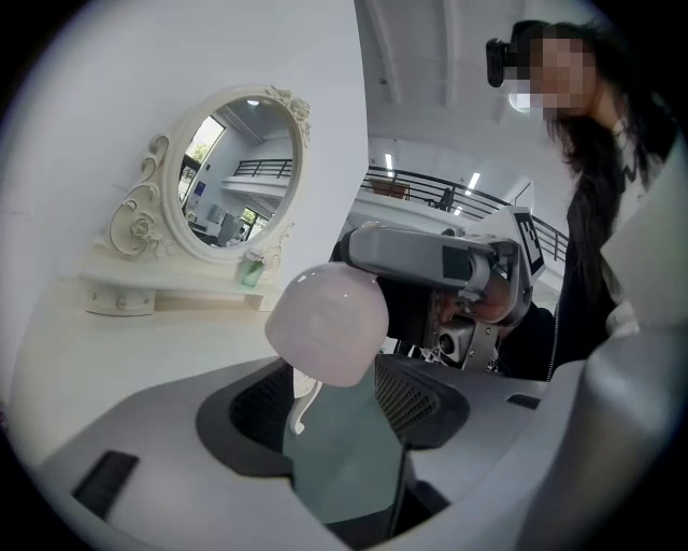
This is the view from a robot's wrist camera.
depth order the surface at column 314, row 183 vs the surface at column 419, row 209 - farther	the surface at column 419, row 209
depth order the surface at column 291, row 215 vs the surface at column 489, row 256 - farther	the surface at column 291, row 215
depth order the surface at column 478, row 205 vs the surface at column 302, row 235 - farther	the surface at column 478, row 205
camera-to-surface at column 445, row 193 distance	2.841m
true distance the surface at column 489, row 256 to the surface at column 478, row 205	4.433m
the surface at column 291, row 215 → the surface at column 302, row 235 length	0.151m
